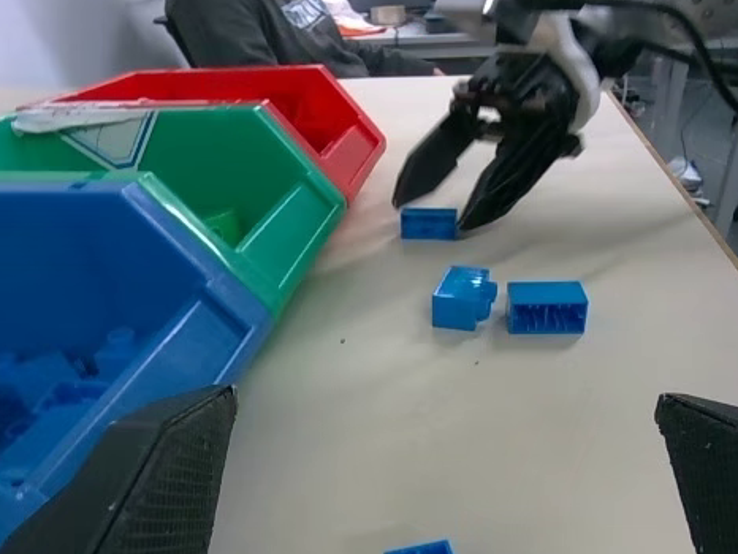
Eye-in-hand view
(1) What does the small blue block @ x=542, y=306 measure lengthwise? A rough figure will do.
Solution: 3 centimeters
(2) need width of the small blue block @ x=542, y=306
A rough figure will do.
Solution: 2 centimeters
